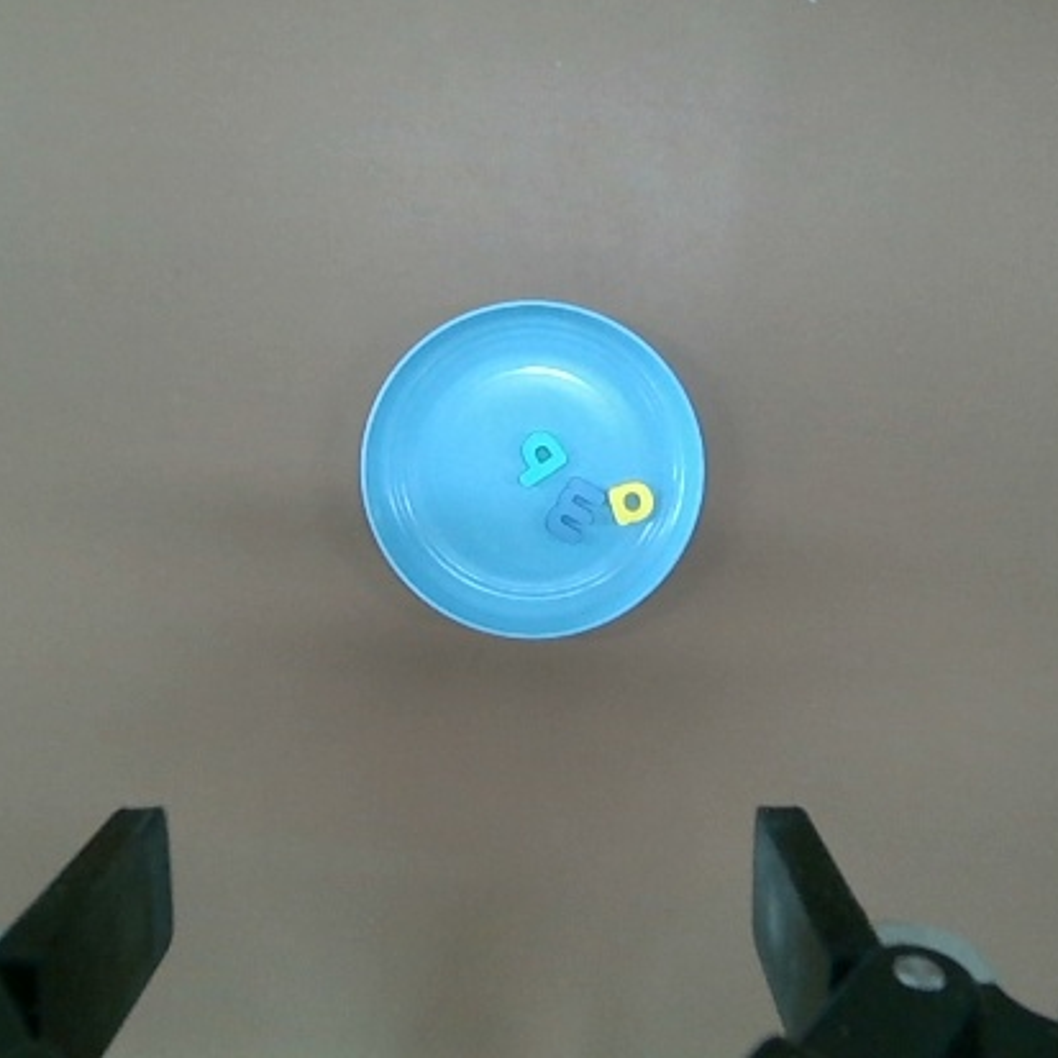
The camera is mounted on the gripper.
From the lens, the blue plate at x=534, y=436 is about 58.6 cm away.
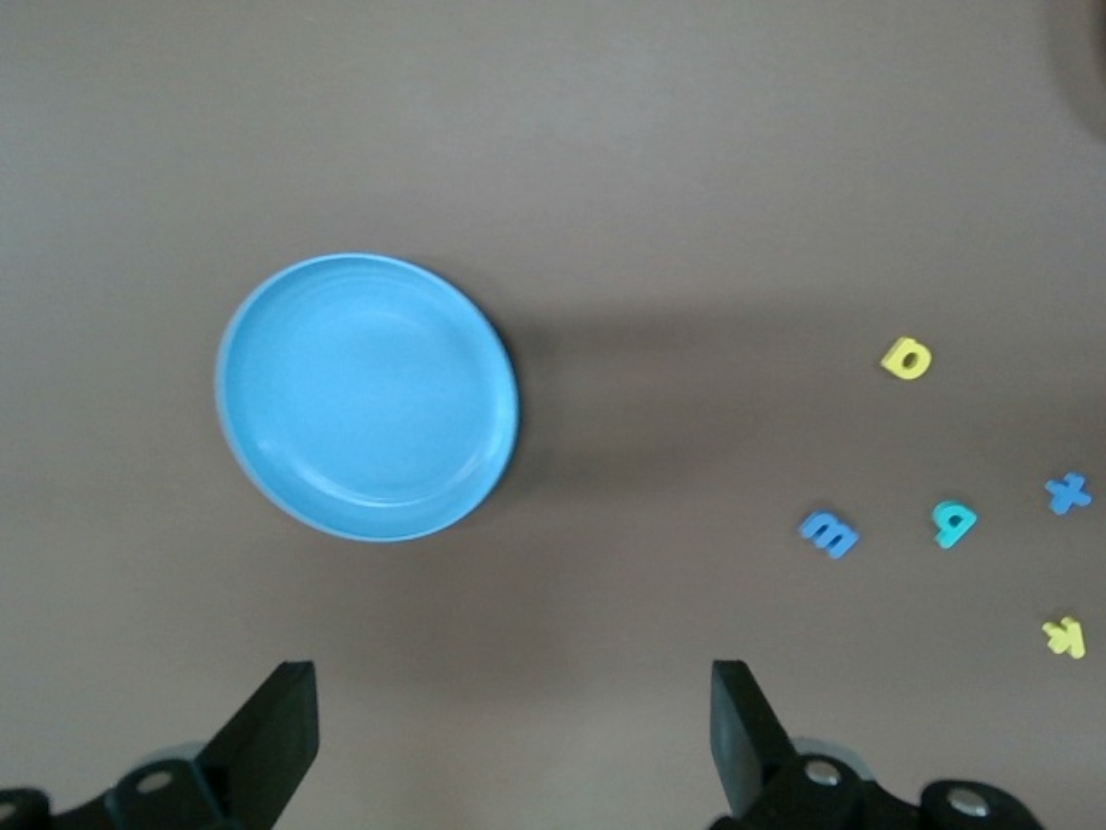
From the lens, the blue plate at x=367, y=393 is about 45.6 cm away.
